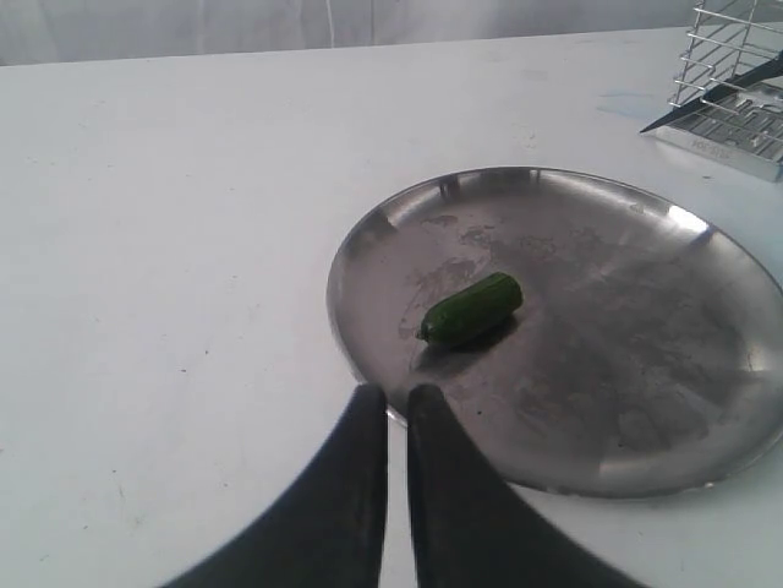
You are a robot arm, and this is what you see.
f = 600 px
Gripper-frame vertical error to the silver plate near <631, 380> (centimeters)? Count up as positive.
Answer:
-8.9
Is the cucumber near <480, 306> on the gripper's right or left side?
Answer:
right
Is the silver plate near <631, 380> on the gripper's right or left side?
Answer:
right
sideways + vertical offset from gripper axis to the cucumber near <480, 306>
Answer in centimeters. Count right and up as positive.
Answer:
4.6, -6.0
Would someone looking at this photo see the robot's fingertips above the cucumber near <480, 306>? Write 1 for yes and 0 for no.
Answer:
0
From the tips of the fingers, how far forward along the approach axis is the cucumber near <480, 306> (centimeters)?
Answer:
19.1
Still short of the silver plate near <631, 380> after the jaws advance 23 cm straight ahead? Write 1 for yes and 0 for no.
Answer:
0
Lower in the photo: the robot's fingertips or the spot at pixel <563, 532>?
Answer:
the spot at pixel <563, 532>
